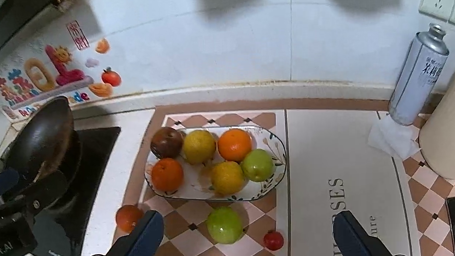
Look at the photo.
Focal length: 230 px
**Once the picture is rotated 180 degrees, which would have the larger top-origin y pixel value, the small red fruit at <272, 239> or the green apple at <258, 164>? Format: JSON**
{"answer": "the green apple"}

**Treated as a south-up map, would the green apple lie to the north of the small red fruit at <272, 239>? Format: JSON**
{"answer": "no"}

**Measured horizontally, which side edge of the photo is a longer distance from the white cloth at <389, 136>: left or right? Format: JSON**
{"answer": "left"}

